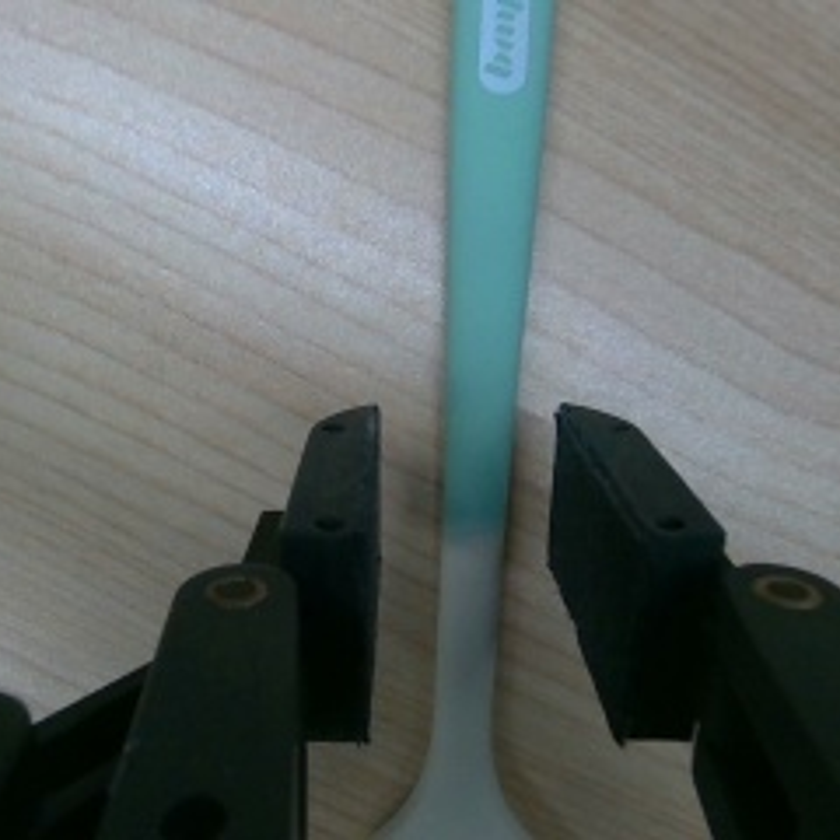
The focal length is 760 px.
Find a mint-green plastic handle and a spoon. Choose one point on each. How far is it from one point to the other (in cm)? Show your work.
Mint-green plastic handle: at (502, 68), depth ≈ 11.1 cm
Spoon: at (453, 806), depth ≈ 12.3 cm
Gap across the image ≈ 11.4 cm
Depth gap = 12.3 - 11.1 = 1.2 cm
Total distance = √(gap across the image² + depth gap²) = √(11.4² + 1.2²) = 11.5 cm
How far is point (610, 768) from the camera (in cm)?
12.2
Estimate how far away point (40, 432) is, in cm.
11.8
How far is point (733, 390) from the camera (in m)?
0.120
